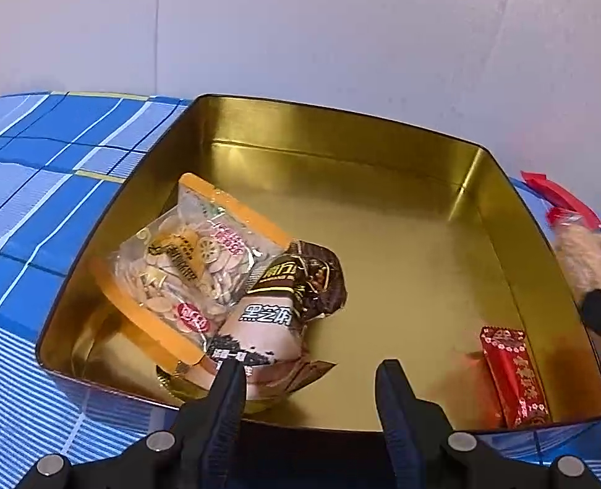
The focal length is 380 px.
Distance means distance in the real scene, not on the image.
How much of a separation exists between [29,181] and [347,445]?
0.333 meters

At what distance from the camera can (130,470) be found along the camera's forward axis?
6.2cm

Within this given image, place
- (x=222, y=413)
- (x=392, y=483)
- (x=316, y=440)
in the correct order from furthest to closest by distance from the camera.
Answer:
(x=392, y=483), (x=316, y=440), (x=222, y=413)

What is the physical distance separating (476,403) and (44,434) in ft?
0.766

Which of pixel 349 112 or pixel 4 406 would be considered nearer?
pixel 4 406

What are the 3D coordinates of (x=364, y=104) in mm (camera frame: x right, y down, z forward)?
(75, -167, 430)

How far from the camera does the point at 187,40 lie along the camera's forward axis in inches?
15.73

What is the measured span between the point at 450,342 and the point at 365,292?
0.064m

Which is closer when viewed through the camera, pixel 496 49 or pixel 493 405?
pixel 493 405

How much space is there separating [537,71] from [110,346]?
494mm

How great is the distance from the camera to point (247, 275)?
0.194m

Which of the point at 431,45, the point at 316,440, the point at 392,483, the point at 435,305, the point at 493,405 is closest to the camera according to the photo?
the point at 316,440

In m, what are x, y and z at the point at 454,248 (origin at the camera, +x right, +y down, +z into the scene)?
(0.123, 0.002, 0.289)

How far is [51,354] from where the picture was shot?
0.438 ft

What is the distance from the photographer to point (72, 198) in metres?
0.270

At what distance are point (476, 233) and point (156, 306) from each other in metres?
0.265

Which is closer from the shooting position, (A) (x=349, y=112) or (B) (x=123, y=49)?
(A) (x=349, y=112)

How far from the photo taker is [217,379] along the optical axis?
100 mm

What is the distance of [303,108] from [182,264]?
202 mm

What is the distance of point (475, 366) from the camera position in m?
0.208

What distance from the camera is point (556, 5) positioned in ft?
0.970

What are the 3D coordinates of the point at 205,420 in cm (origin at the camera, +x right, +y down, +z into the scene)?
(-2.3, 4.1, 8.2)

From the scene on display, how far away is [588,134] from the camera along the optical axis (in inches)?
15.15
